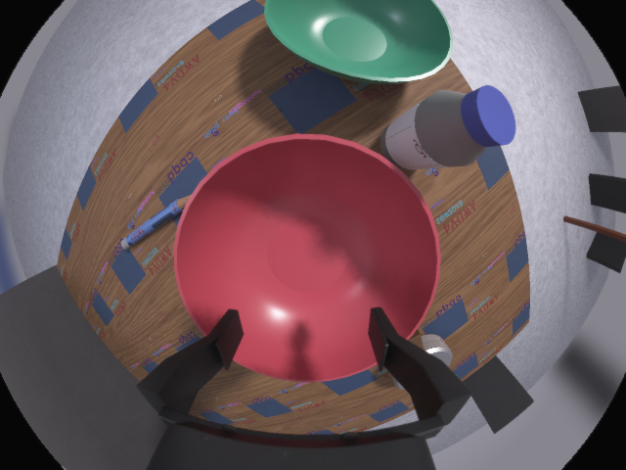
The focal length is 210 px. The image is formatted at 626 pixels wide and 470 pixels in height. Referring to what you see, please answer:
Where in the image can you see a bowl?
(306, 254)

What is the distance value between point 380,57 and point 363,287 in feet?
0.75

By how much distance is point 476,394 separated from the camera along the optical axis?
75.1 centimetres

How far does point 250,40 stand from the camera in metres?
0.15

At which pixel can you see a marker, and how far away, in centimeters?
(155,222), 18.0 centimeters

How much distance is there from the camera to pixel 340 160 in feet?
0.44

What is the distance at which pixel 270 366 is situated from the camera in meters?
0.16

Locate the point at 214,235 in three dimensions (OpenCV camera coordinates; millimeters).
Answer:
(-80, 0, 160)

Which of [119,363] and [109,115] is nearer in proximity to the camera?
[119,363]

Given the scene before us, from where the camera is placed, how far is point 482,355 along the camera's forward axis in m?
0.25

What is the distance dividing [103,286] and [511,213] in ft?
2.00

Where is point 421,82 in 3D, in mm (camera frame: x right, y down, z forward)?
(111, -156, 159)

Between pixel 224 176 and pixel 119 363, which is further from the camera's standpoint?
pixel 119 363

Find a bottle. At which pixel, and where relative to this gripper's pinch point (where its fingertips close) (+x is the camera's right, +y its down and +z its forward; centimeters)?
(449,129), offset (7.6, -10.6, -3.1)

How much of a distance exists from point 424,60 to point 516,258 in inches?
11.25

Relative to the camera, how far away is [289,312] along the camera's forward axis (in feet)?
0.66

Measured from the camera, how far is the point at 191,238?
0.14 metres

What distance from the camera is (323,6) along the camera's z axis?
127mm

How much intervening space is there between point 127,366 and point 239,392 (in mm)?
281

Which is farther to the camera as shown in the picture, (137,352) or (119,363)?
(119,363)
